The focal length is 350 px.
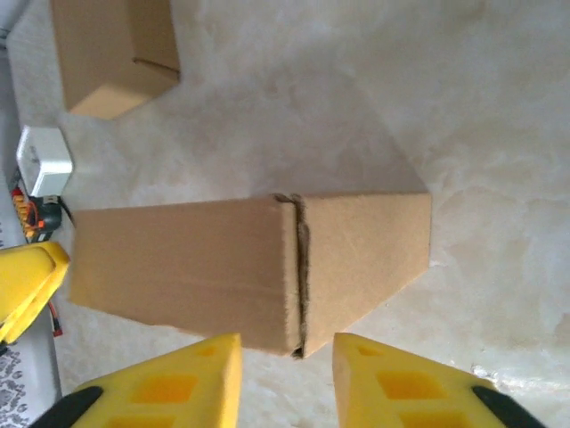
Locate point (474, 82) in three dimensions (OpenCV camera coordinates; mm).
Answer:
(113, -81, 207)

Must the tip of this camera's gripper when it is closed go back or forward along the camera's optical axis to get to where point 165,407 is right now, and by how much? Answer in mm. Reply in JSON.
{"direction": "back", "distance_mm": 35}

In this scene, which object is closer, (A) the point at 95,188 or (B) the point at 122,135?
(B) the point at 122,135

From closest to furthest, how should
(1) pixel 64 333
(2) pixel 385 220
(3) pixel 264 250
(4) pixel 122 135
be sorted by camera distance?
1. (3) pixel 264 250
2. (2) pixel 385 220
3. (4) pixel 122 135
4. (1) pixel 64 333

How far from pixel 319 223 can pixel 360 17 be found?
0.656 feet

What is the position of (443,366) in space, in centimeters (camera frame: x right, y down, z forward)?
(3.2, 3.0, 7.1)

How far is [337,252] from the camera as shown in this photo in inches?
4.76

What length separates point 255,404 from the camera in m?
0.33

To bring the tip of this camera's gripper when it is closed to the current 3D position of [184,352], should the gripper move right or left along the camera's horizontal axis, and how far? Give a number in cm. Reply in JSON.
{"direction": "left", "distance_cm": 2.3}

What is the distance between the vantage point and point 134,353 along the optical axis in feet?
1.50

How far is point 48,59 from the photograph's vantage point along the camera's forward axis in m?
0.55

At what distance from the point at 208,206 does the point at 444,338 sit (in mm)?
184

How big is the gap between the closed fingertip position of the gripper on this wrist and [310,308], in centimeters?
1.8

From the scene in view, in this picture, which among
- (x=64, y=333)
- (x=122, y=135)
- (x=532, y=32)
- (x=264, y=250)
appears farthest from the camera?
(x=64, y=333)

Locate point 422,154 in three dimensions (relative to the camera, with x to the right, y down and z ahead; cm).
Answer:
(8.9, -4.1, 22.7)

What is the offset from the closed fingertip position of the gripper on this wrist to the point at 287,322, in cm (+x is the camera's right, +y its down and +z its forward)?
(0.0, -0.4, 1.1)

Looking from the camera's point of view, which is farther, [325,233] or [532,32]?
[532,32]

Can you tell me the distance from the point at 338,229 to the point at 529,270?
0.14 m

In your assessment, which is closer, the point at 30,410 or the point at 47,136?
the point at 47,136

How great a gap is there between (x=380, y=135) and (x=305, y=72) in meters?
0.08

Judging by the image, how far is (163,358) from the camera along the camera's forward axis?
0.07 m

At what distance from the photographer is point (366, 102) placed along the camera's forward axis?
247 mm

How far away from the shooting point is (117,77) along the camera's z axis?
34.0cm

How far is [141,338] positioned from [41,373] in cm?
36.4

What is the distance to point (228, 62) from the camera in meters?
0.32

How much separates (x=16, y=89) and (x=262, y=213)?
75.3cm

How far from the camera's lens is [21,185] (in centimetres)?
60.3
